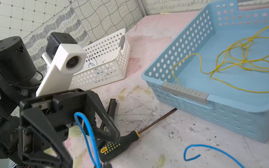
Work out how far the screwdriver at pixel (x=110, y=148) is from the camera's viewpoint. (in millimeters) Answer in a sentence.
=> The depth is 330 millimeters.
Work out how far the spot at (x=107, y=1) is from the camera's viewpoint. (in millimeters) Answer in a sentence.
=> The depth is 771 millimeters.
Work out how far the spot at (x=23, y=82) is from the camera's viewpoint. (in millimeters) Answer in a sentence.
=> The depth is 223 millimeters.
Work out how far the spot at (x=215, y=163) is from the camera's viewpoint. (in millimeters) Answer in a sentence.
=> The depth is 275 millimeters.
